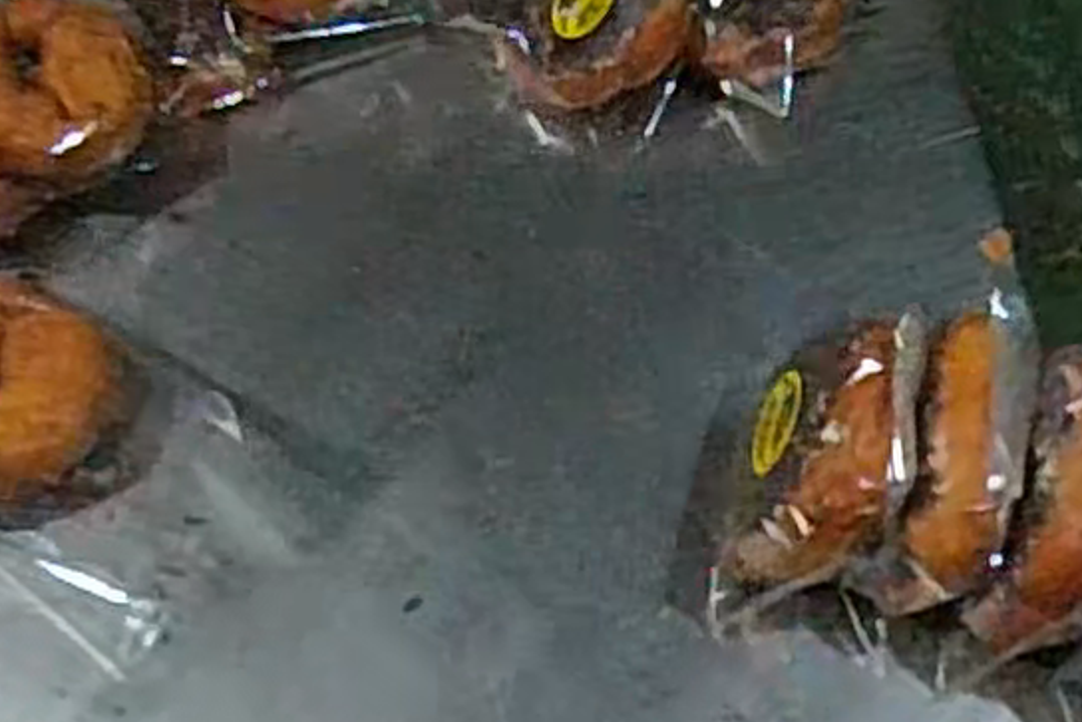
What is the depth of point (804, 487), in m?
0.46
